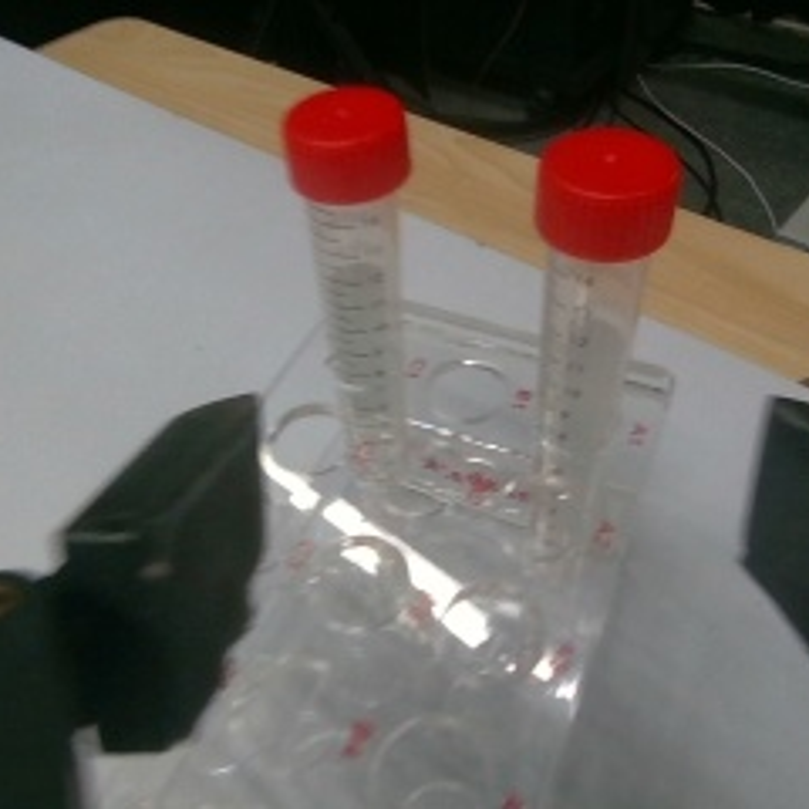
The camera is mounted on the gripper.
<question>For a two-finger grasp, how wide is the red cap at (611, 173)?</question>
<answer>2.0 cm</answer>
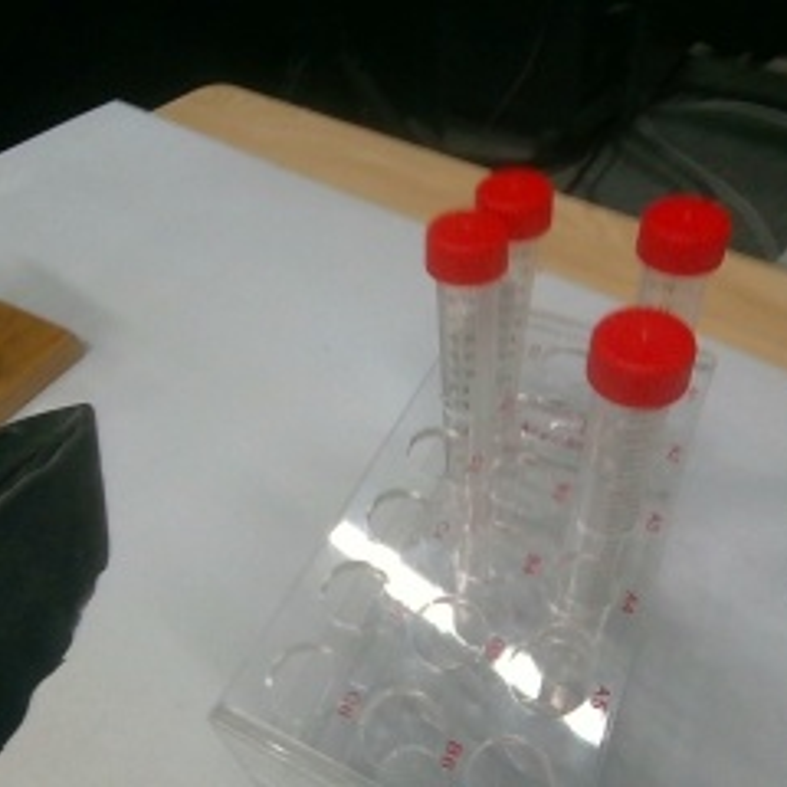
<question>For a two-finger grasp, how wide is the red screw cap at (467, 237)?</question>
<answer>1.9 cm</answer>
